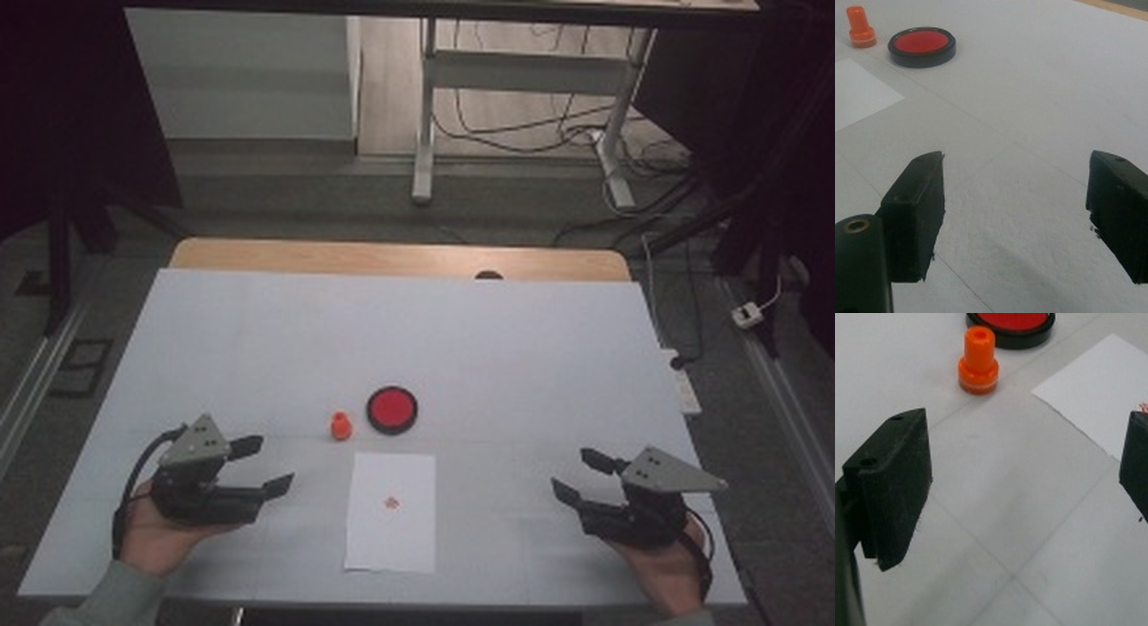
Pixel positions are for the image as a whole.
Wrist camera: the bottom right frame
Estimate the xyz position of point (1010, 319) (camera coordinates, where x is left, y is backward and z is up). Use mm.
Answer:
(-14, -233, 111)

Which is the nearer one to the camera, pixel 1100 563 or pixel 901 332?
pixel 1100 563

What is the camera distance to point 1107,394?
216 mm

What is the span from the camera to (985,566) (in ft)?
0.49

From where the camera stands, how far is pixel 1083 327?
0.26 metres

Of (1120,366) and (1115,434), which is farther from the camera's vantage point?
(1120,366)

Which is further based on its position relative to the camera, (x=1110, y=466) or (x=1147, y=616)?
(x=1110, y=466)

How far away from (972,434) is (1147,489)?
11.3cm

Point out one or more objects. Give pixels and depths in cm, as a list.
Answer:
- stamp [978, 360]: 18.9 cm

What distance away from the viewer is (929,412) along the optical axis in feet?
0.64

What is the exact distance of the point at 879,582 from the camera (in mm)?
141

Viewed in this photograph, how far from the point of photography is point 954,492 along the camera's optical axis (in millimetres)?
167

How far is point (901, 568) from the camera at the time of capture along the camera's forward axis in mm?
146

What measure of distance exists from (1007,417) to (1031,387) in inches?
1.30

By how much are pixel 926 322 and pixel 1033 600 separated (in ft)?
0.68

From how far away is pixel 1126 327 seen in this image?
261 millimetres

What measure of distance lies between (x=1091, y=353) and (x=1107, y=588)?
0.17 meters

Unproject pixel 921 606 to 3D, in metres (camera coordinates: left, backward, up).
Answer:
(0.030, -0.138, -0.058)
